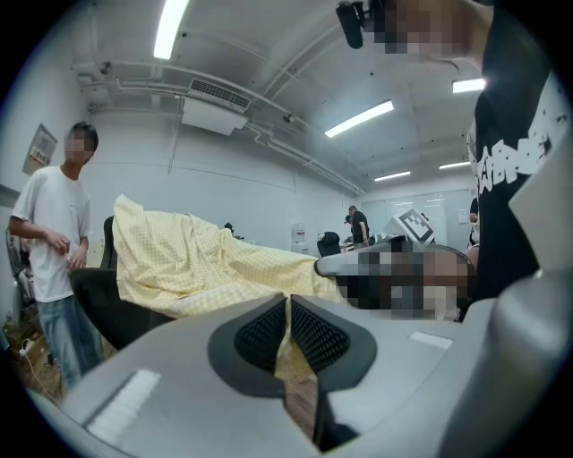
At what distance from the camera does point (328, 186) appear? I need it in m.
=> 4.337 meters
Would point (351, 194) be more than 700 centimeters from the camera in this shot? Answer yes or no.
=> No
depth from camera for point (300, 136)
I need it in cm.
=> 299.6 centimeters
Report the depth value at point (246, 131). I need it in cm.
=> 241.9 centimeters
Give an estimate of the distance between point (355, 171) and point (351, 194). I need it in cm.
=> 115.9 centimeters
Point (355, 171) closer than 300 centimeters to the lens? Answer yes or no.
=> No
